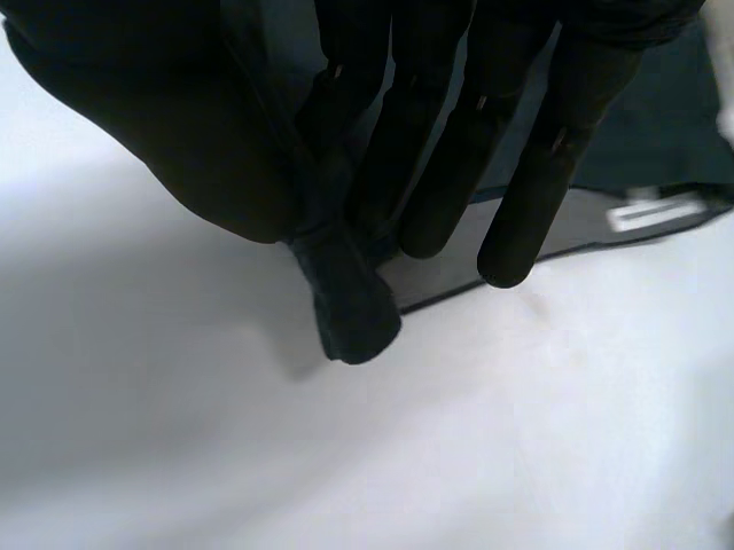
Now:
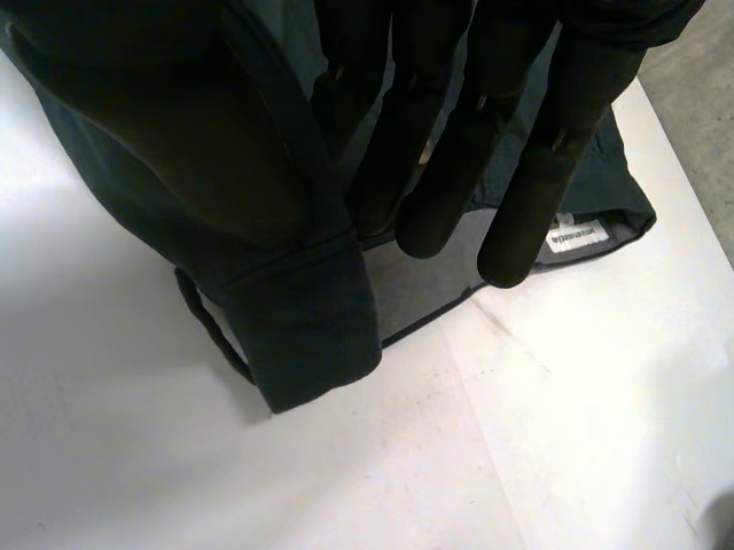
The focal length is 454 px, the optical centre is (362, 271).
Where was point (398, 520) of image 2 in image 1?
[424, 469]
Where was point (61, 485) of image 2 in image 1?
[149, 392]
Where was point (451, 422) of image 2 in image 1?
[483, 390]
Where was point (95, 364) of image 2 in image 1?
[180, 298]
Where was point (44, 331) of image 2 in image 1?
[142, 265]
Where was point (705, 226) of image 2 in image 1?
out of view
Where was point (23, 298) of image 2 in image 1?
[128, 236]
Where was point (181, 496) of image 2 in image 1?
[241, 417]
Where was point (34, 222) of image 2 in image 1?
[140, 173]
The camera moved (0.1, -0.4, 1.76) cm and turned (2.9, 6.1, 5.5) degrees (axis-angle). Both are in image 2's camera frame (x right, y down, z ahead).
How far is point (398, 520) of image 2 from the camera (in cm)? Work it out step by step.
Match in image 1: (424, 469)
Lens distortion: small
With the camera's turn undone = (424, 469) rotated by (-2.9, -6.1, -5.5) degrees = (396, 490)
Shift in y = 490 − 520 = -30 px
Pixels from centre = 490 − 271 = 219 px
Depth = (focal length × move down − pixels from centre × move ahead) / shift = (454 × (-0.4) − 219 × 1.76) / (-30) = (-181.6 − 385.44) / (-30) = -567.04 / (-30) = 18.9 cm
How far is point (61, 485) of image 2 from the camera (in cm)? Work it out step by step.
Match in image 1: (149, 392)
Lens distortion: small
With the camera's turn undone = (149, 392) rotated by (-2.9, -6.1, -5.5) degrees = (98, 449)
Shift in x = 98 − 61 = 37 px
Pixels from centre = 98 − 362 = -264 px
Depth = (focal length × move right − pixels from centre × move ahead) / shift = (454 × 0.1 − (-264) × 1.76) / 37 = (45.4 − (-464.64)) / 37 = 510.04 / 37 = 13.8 cm
